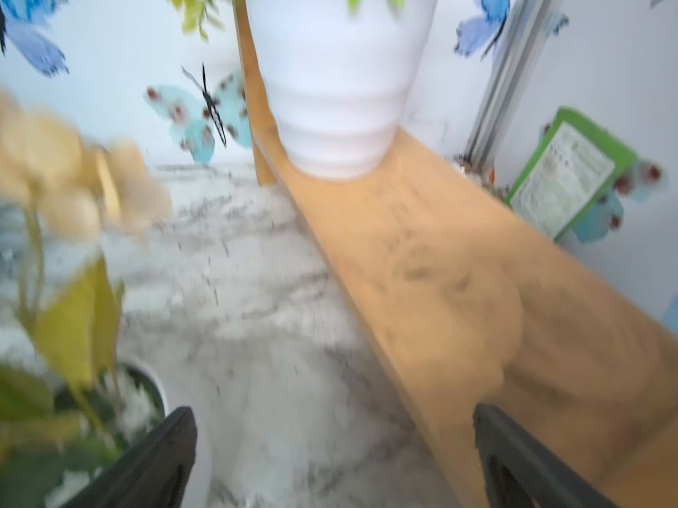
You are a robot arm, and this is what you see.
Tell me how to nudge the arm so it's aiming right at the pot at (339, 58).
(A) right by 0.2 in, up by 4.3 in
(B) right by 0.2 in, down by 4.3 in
A
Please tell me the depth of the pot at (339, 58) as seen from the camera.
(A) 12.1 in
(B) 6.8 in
B
